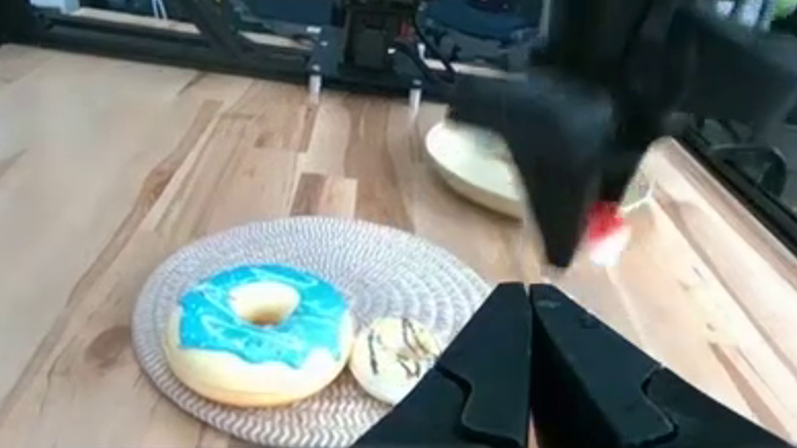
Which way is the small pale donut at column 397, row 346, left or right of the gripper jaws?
Easy: left.
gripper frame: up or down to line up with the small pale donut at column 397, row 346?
Go down.
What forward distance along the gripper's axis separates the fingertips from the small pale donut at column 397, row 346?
Approx. 196 mm.
